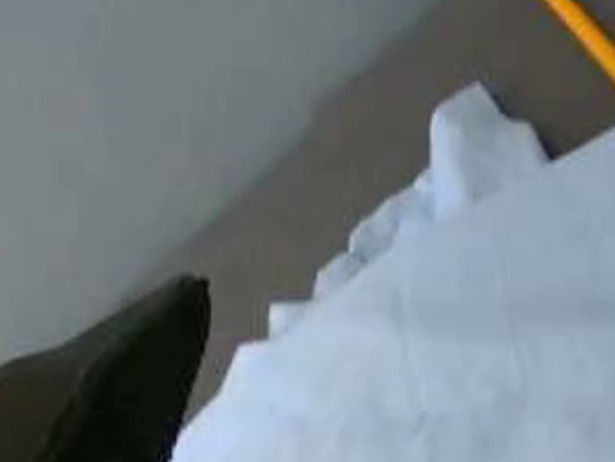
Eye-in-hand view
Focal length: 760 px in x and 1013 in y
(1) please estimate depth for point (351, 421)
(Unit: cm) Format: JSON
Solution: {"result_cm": 35.6}
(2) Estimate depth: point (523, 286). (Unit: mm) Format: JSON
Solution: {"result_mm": 327}
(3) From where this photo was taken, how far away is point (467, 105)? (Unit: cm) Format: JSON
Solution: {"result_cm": 46.2}
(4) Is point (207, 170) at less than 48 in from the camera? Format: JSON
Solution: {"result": true}
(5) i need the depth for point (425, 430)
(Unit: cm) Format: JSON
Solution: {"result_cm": 33.1}
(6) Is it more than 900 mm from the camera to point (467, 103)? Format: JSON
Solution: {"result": false}
